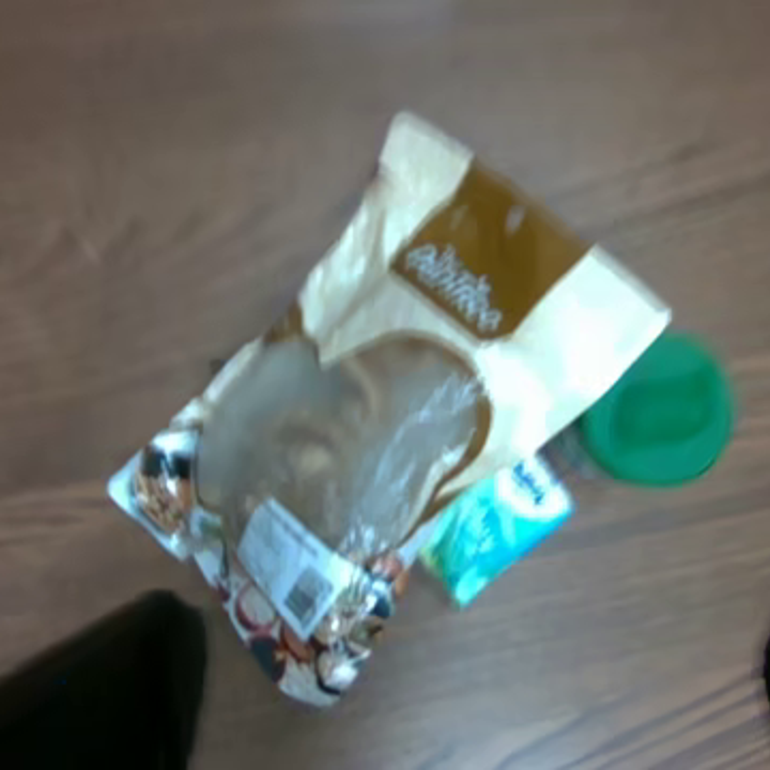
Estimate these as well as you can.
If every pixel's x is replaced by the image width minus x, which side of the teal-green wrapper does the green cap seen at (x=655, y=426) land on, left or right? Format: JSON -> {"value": "left"}
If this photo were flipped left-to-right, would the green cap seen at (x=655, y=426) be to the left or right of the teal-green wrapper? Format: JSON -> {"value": "left"}
